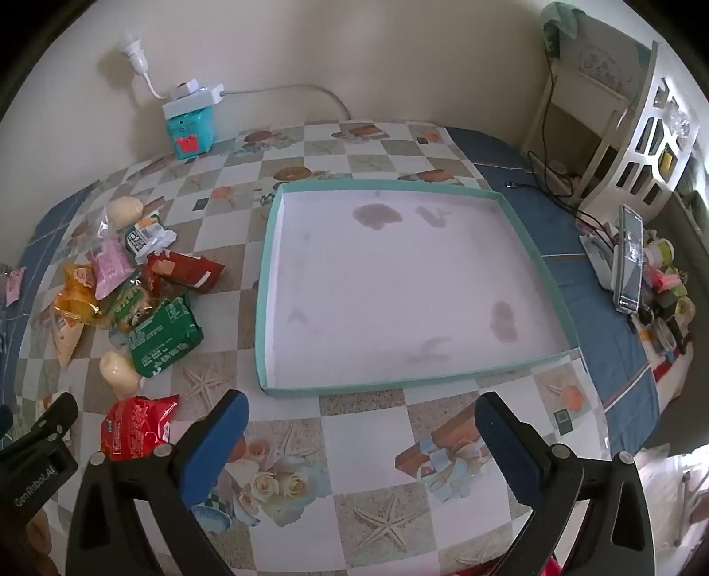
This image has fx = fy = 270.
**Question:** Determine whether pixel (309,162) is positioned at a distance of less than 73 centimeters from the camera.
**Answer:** yes

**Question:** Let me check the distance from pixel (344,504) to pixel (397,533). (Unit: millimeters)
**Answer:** Around 44 millimeters.

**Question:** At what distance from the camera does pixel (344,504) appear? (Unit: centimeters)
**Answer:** Roughly 15.4 centimeters from the viewpoint.

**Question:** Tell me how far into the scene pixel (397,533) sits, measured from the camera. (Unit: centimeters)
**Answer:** It's roughly 14.2 centimeters from the lens.

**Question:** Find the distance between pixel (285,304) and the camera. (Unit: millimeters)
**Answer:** 230 millimeters or so.

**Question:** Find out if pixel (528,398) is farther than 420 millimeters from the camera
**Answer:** no

